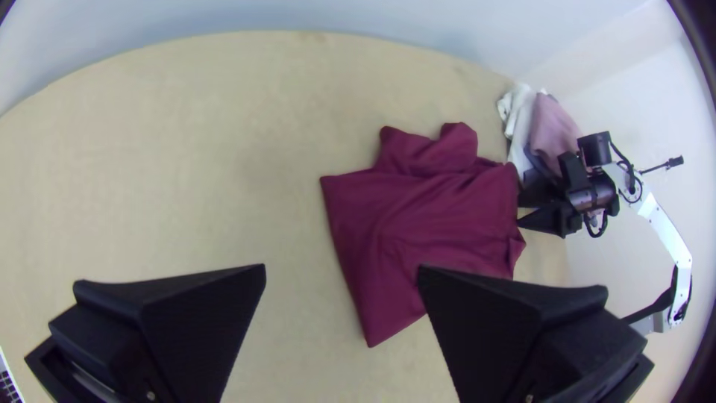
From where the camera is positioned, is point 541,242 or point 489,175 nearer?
point 489,175

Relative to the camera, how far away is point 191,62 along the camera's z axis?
23.7cm

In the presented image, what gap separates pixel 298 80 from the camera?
0.29 m

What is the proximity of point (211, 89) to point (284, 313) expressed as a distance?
0.25 meters

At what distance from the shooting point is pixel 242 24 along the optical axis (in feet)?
0.94

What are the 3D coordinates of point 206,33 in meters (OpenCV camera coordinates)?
(-0.191, -0.248, 0.272)

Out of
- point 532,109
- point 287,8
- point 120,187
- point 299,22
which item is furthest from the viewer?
point 532,109

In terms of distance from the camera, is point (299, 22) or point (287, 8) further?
point (299, 22)

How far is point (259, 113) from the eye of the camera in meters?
0.26

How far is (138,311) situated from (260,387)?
0.23 meters

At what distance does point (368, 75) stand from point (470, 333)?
349 millimetres

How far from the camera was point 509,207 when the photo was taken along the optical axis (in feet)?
1.15

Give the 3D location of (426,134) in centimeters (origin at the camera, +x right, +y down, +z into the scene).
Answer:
(12.5, -10.4, 34.9)

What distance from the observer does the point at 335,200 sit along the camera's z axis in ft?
0.86

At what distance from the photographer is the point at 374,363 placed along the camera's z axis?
25.2 cm

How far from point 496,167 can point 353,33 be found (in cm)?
33.6

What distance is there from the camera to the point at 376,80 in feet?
1.10

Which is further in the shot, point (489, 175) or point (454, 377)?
point (489, 175)

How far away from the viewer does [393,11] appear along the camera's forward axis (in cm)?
35.1

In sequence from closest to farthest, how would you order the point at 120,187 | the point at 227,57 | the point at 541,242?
the point at 120,187 < the point at 227,57 < the point at 541,242

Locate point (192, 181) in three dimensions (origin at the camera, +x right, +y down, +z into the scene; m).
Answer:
(-0.143, -0.024, 0.220)

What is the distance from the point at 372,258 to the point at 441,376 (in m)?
0.21

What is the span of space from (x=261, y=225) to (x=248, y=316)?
0.16 metres
